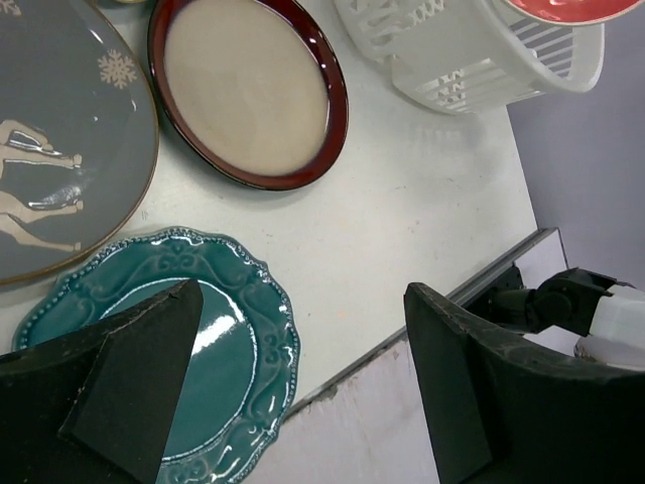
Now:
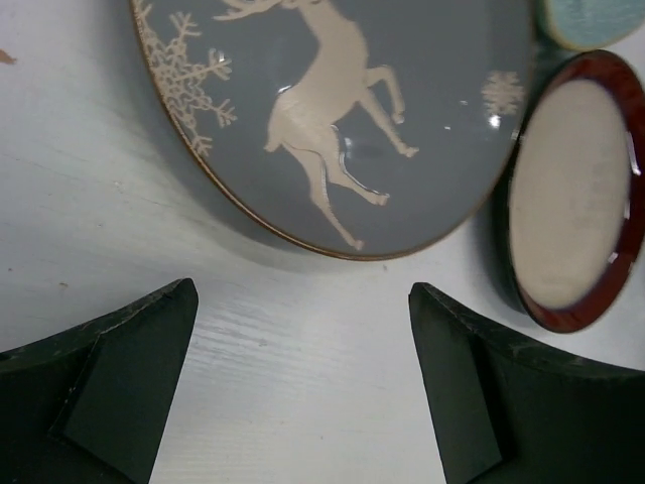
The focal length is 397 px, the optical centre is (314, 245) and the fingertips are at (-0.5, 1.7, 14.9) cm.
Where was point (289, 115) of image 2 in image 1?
out of view
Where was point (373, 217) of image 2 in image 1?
[79, 220]
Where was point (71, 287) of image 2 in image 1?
out of view
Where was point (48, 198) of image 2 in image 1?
out of view
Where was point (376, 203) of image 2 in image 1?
[76, 210]
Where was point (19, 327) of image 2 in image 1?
out of view
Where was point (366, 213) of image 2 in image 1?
[71, 222]
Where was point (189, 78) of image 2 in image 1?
out of view
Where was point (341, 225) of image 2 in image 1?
[55, 243]
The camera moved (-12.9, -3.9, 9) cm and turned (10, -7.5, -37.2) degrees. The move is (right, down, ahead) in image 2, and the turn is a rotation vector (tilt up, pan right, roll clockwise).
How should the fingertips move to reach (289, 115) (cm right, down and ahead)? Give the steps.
Match in image 1: out of view, so can't triangulate
Estimated depth ≈ 18.2 cm
Right of the camera = (x − centre x) × depth ÷ focal length = (289 − 314) × 18.2 ÷ 397 = -1.1 cm
Down from the camera = (y − centre y) × depth ÷ focal length = (115 − 245) × 18.2 ÷ 397 = -6.0 cm
From the fingertips = (right, down, depth) − fingertips = (-1.1, -6.0, 18.2) − (-0.5, 1.7, 14.9) = (-0.6, -7.7, 3.3) cm
Is that point where the fingertips would close? no
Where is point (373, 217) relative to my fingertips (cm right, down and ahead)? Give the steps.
Match in image 1: (79, 220)
Lens distortion: small
With the camera's turn undone = (79, 220) rotated by (-10, 7.5, 37.2) degrees = (182, 174)
Shift in x = 182 − 373 = -191 px
Pixels from centre = 182 − 314 = -132 px
Depth = (focal length × move right − pixels from centre × move ahead) ÷ shift = (397 × (-12.9) − (-132) × 9) ÷ (-191) = (-5121.3 − (-1188)) ÷ (-191) = -3933.3 ÷ (-191) = 20.6 cm
Right of the camera = (x − centre x) × depth ÷ focal length = (373 − 314) × 20.6 ÷ 397 = 3.1 cm
Down from the camera = (y − centre y) × depth ÷ focal length = (217 − 245) × 20.6 ÷ 397 = -1.5 cm
From the fingertips = (right, down, depth) − fingertips = (3.1, -1.5, 20.6) − (-0.5, 1.7, 14.9) = (3.6, -3.2, 5.7) cm
Is that point where the fingertips would close? no
